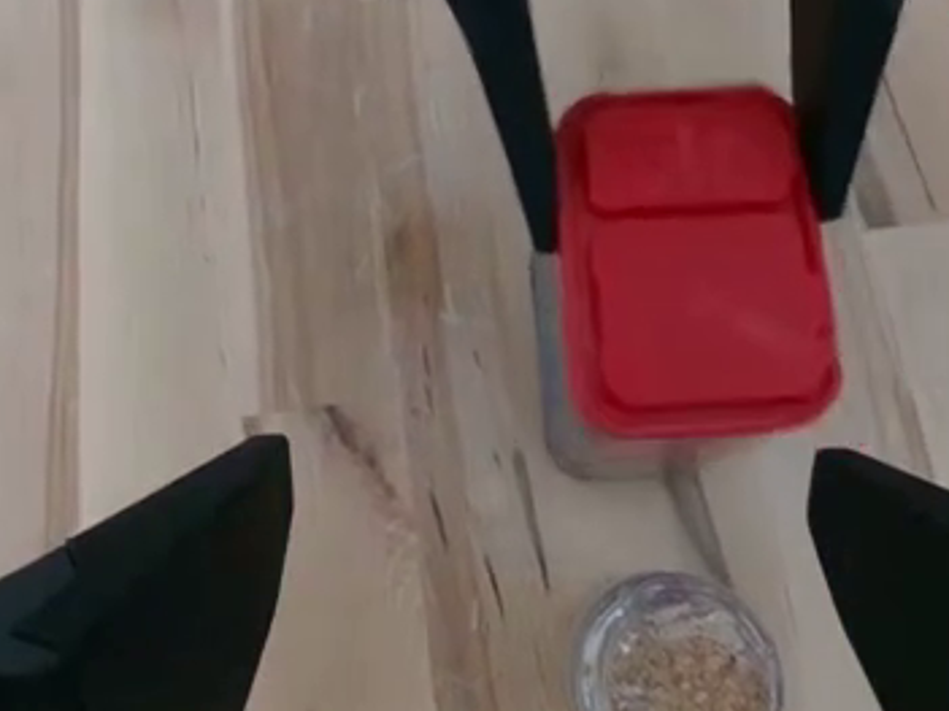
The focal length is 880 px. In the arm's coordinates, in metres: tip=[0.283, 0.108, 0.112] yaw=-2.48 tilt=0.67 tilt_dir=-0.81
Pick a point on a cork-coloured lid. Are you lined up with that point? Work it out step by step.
Cork-coloured lid: at (679, 682)
Going straight down, the gripper lands at: (552, 549)
Error right in the picture ~ 0.023 m
Error up in the picture ~ -0.028 m
Picture right, in the arm's axes = (cos(yaw), sin(yaw)) = (cos(-2.48), sin(-2.48)) = (-0.789, -0.614)
Picture up, in the arm's axes = (-sin(yaw), cos(yaw)) = (0.614, -0.789)
Move = error right * picture right + error up * picture up = 0.023 * (-0.789, -0.614) + (-0.028) * (0.614, -0.789) = (-0.035, 0.008) m
New position = tip + move = (0.283, 0.108) + (-0.035, 0.008) = (0.248, 0.116) m
Length of the move = sqrt((-0.035)**2 + 0.008**2) = 0.036 m
Lined up (within 0.02 m)? 0.036 >= 0.02, so no
